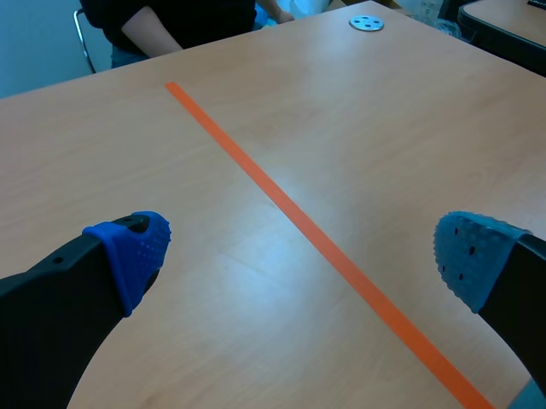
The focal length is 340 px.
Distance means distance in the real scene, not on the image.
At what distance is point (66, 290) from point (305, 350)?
0.254 m

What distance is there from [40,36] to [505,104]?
3.531ft

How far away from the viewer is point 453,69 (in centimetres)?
62.7

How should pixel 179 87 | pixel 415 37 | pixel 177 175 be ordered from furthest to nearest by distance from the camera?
1. pixel 415 37
2. pixel 179 87
3. pixel 177 175

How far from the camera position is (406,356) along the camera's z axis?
292mm

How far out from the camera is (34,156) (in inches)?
16.86

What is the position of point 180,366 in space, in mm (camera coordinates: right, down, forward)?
(-80, 130, 279)

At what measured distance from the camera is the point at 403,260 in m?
0.355

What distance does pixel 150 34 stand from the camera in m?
0.755

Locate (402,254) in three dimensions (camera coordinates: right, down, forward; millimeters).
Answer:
(135, 46, 359)

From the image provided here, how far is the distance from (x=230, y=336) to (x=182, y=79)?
0.438 m

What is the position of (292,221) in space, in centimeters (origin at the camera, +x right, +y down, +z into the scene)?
(1.8, 1.2, 38.0)

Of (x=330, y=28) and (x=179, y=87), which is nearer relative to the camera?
(x=179, y=87)

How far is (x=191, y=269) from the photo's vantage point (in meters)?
0.336

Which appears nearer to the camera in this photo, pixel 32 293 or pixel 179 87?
pixel 32 293

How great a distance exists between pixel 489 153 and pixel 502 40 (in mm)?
441

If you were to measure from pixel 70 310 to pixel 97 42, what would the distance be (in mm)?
1078

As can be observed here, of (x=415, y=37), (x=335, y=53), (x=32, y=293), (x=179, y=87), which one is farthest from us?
(x=415, y=37)

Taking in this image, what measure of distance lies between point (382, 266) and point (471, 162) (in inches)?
9.16

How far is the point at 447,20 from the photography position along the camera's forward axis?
1.950m

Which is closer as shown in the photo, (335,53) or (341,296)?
(341,296)

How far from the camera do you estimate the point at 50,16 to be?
2.777 feet

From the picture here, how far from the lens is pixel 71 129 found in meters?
0.465
